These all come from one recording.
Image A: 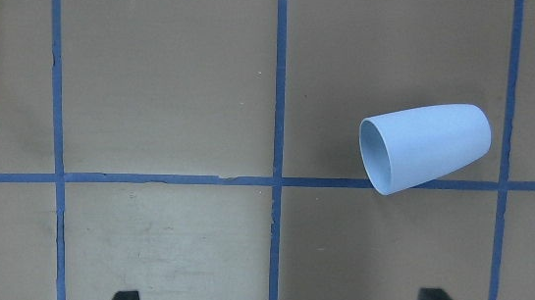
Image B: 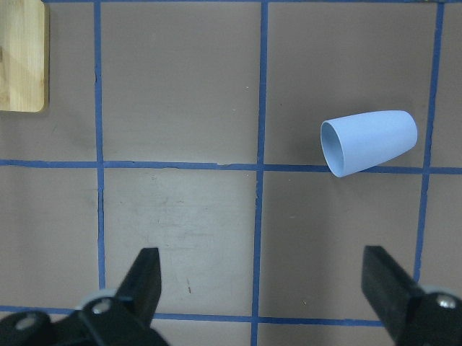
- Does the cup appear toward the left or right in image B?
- right
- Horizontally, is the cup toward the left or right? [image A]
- right
